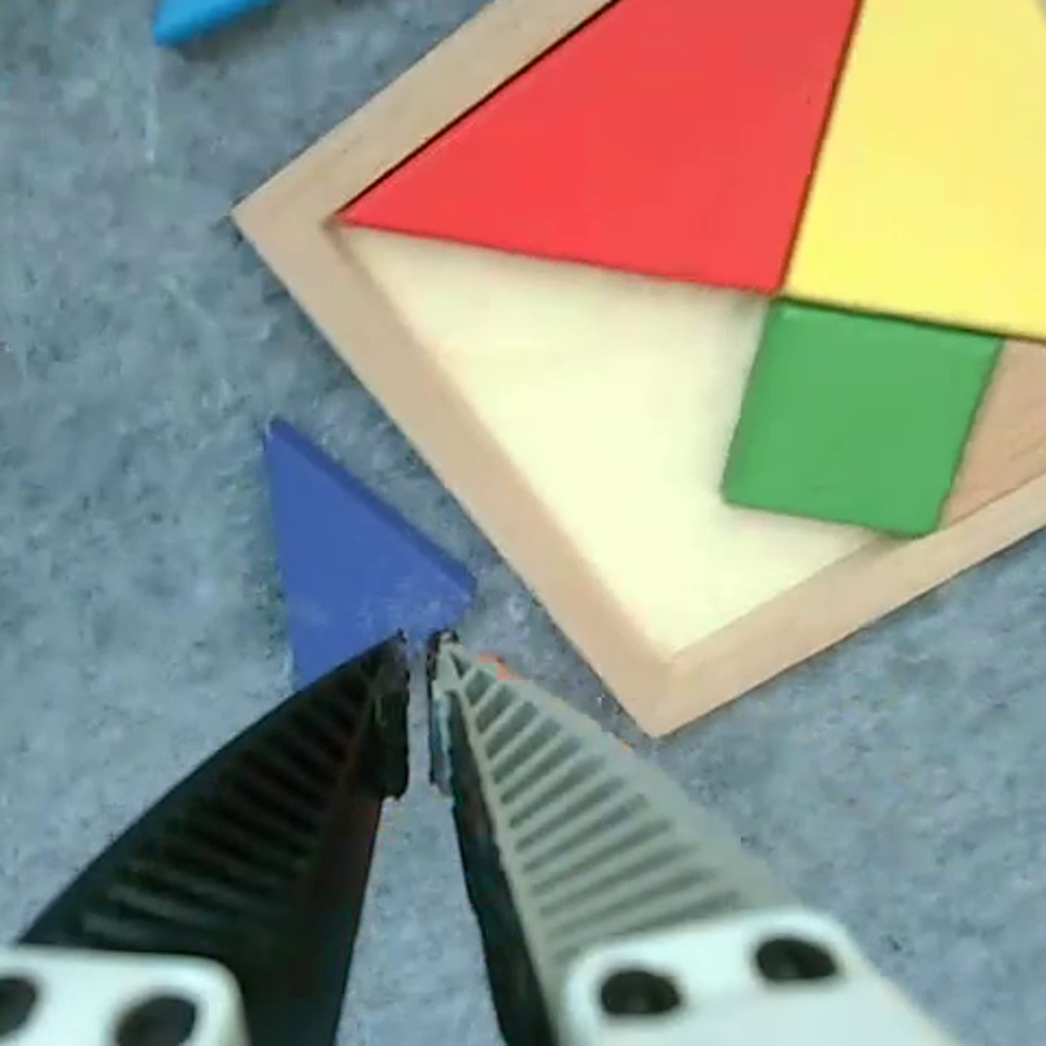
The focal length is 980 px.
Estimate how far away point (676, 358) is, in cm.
16.4
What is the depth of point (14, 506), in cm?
18.0
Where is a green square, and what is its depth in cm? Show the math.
Pixel: (850, 434)
Opposite edges: (743, 397), (966, 439)
Span in the image = √((966 - 743)² + (439 - 397)²) = 227 px
Actual span ≈ 3.6 cm
Depth = focal length × actual span / span in the image = 980 × 3.6 / 227 = 15.5 cm
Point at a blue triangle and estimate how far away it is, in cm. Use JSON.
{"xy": [362, 576], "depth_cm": 17.4}
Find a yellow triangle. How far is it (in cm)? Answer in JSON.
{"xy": [972, 205], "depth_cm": 14.7}
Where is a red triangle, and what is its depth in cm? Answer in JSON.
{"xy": [652, 147], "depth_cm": 14.5}
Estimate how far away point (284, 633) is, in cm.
18.9
